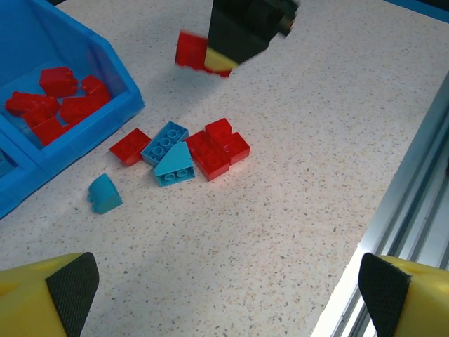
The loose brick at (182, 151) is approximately 4.7 cm in width.
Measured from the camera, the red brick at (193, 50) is 28.3 cm away.
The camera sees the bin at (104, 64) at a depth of 35.4 cm.
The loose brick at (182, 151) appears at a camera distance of 34.4 cm.
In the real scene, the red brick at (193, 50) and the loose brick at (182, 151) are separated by 12.0 cm, point to point.
